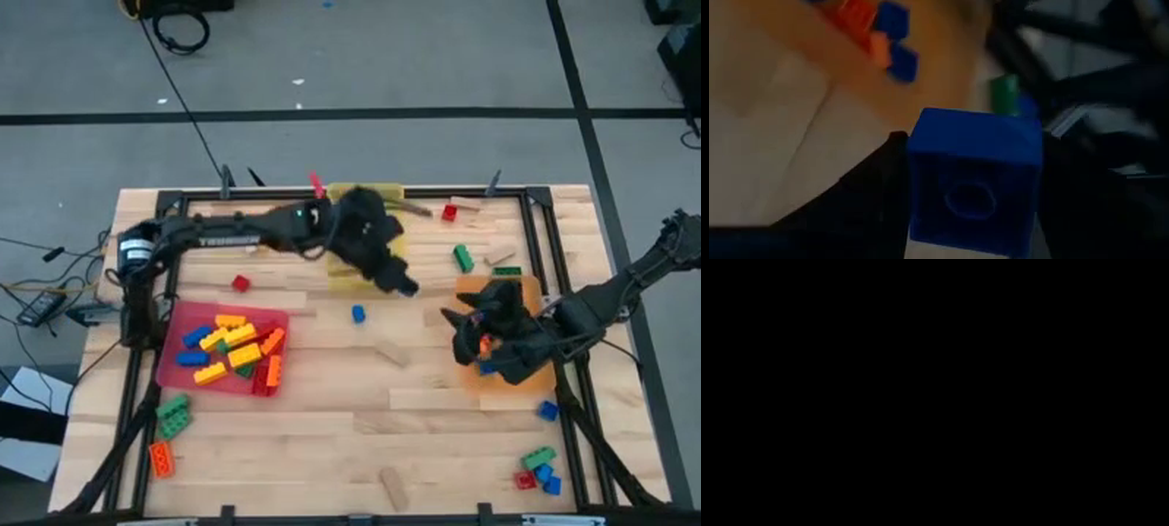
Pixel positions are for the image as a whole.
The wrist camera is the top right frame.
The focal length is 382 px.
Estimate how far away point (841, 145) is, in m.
0.340
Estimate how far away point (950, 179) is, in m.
0.091
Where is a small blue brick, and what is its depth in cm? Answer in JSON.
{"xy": [973, 181], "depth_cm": 8.8}
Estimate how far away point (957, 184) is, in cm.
8.9
